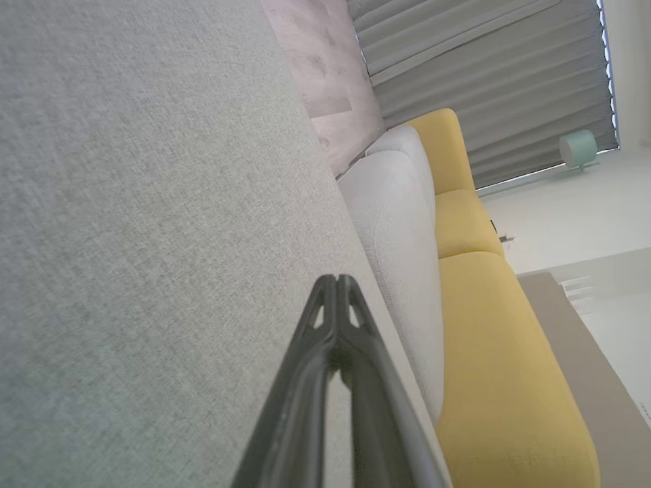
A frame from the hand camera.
More than 30 inches between the camera and pixel <650, 377>?
Answer: Yes
is pixel <315, 262> further away than 20 inches from cam
Answer: No
How far does pixel <615, 55> lie from the point of view of this shot? No need to be exact. Use a full sentence.
Answer: Pixel <615, 55> is at a depth of 107 inches.
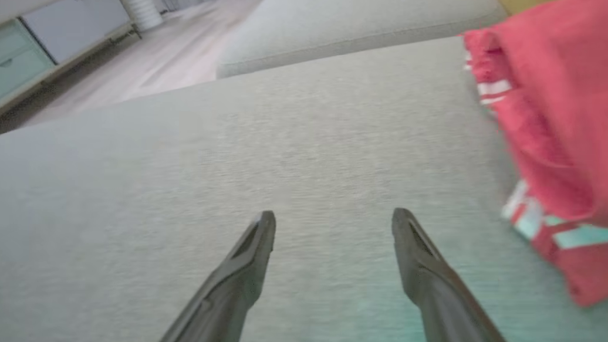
More than 1.8 inches between the camera and pixel <553, 320>?
Answer: Yes
is pixel <134, 135> further away than 7 inches from cam
Answer: Yes
How far does pixel <73, 305> lie from the point of view of this shot? No need to be exact. Use a full sentence.
Answer: Pixel <73, 305> is at a depth of 6 inches.
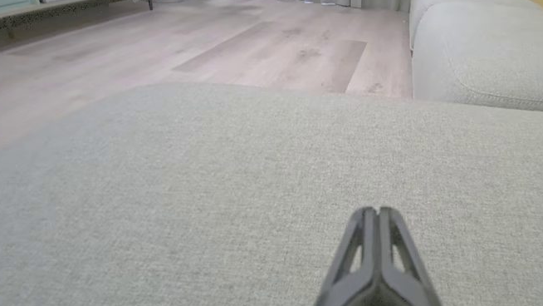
More than 53 inches between the camera and pixel <196, 29>?
Answer: Yes
is pixel <221, 111> further away than 20 inches from cam
Answer: No
How far does pixel <534, 91> lie from the point of view of this shot? No need to be exact. Use a full sentence.
Answer: Pixel <534, 91> is at a depth of 23 inches.
